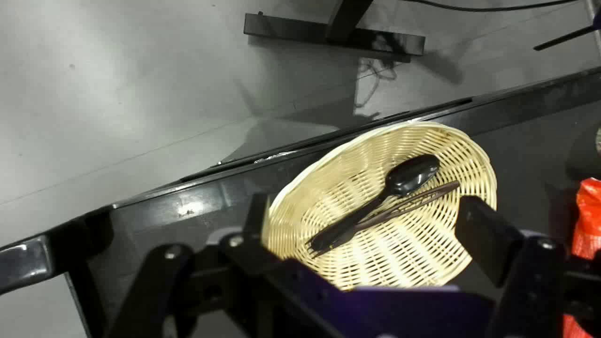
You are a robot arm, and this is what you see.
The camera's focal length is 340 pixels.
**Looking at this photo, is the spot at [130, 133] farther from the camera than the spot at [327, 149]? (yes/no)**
yes

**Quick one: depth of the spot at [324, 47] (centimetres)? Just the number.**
112.8

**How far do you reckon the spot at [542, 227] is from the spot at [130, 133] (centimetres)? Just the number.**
111.8

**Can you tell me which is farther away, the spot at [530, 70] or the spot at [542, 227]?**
spot at [530, 70]

